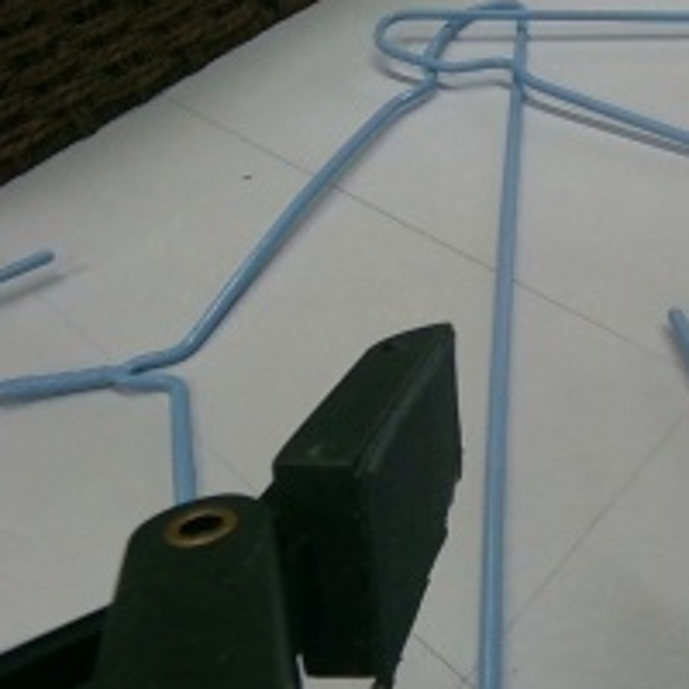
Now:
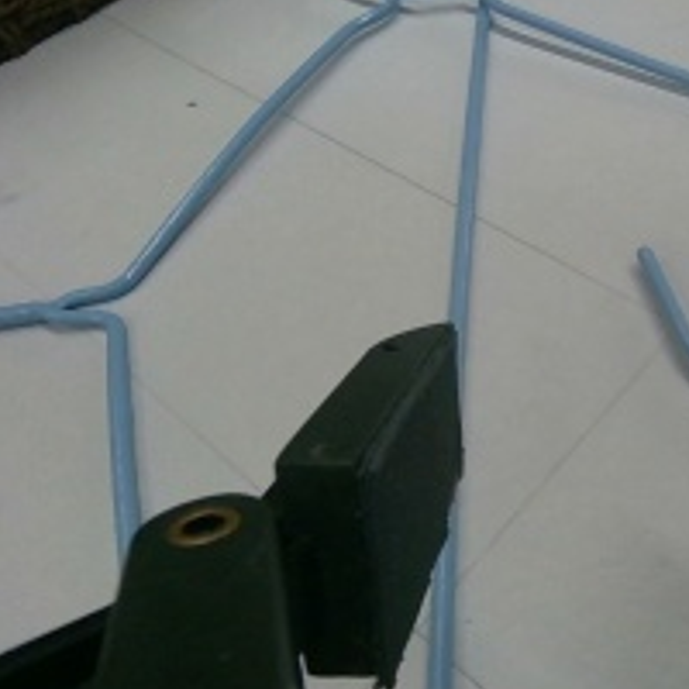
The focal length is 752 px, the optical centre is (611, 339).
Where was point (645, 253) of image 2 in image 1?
[676, 314]
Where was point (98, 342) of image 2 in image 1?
[162, 404]
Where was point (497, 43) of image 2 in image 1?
[530, 115]
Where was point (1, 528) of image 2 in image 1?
[74, 582]
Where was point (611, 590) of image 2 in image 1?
[651, 641]
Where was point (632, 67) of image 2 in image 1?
[658, 136]
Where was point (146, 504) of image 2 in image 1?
hidden
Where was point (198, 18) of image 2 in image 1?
[251, 98]
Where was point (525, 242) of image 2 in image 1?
[561, 305]
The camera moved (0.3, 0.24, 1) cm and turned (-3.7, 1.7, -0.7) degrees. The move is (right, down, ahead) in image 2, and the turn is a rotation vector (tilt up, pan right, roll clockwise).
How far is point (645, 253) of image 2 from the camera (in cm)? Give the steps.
Match in image 1: (676, 314)
Lens distortion: small
With the camera's turn undone = (676, 314) rotated by (3.7, -1.7, 0.7) degrees = (654, 266)
Disparity in y = 266 - 253 = 13 px
Pixels from centre = 266 - 339 = -73 px
Depth = (focal length * move down - pixels from centre * move ahead) / disparity = (752 * 0.24 - (-73) * 1) / 13 = (180.48 - (-73)) / 13 = 253.48 / 13 = 19.5 cm
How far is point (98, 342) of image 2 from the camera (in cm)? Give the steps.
Match in image 1: (162, 404)
Lens distortion: small
With the camera's turn undone = (162, 404) rotated by (3.7, -1.7, 0.7) degrees = (132, 350)
Disparity in x = 132 - 98 = 34 px
Pixels from centre = 132 - 611 = -479 px
Depth = (focal length * move right - pixels from centre * move ahead) / disparity = (752 * 0.3 - (-479) * 1) / 34 = (225.6 - (-479)) / 34 = 704.6 / 34 = 20.7 cm
